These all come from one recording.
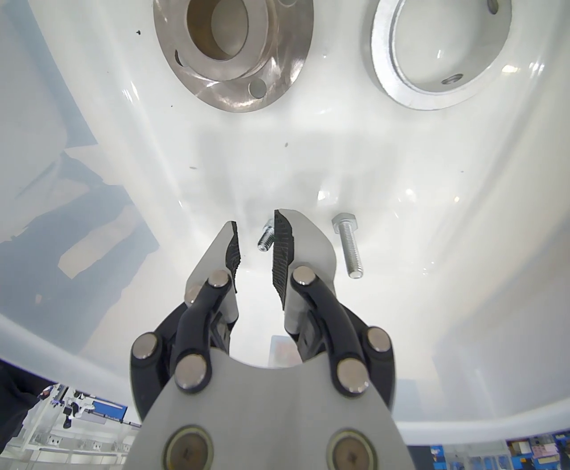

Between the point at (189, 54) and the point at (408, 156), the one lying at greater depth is the point at (408, 156).
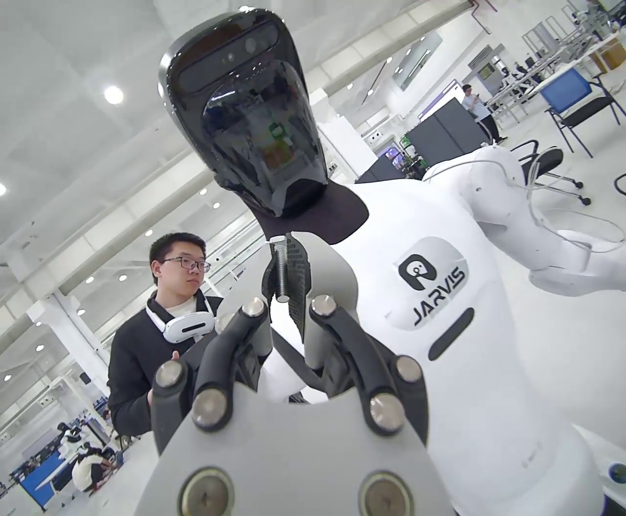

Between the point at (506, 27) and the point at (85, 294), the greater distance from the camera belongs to the point at (85, 294).
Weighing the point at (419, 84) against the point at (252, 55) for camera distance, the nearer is the point at (252, 55).
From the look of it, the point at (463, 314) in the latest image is 22.3 centimeters from the camera.
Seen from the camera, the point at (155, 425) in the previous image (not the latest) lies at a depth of 4.8 centimeters.
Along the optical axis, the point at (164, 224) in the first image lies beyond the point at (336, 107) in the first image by 6.2 centimeters.
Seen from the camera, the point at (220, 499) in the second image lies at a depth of 4.3 centimeters.
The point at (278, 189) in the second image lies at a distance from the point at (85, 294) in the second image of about 719.1 centimeters.
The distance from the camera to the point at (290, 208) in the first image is 13.0 centimeters.
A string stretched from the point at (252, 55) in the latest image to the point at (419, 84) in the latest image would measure 743.4 centimeters.
